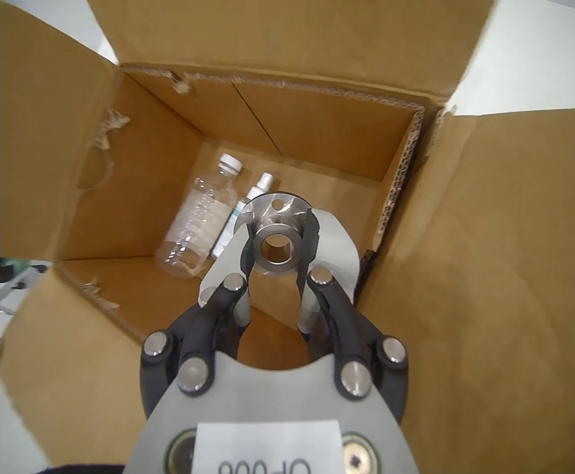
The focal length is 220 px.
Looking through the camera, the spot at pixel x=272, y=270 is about 138 mm away.
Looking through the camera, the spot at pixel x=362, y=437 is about 47 mm away.
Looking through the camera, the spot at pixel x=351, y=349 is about 61 mm away.
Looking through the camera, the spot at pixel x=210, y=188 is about 303 mm away.
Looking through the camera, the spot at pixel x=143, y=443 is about 45 mm away.
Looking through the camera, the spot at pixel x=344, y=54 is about 122 mm away.
